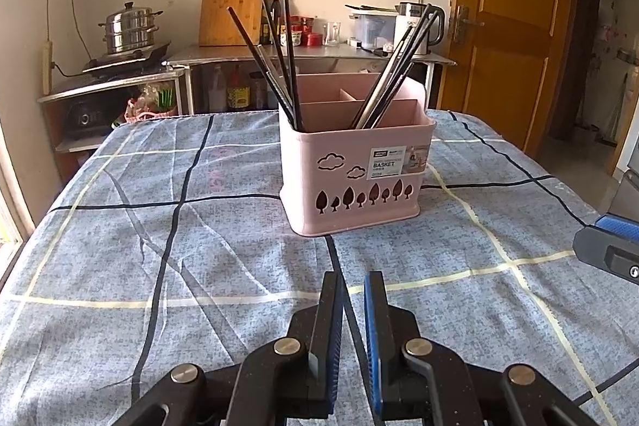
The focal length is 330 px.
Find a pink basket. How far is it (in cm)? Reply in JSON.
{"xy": [344, 178], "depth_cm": 32.0}
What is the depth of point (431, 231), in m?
0.35
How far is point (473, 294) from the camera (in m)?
0.28
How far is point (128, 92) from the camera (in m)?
1.17
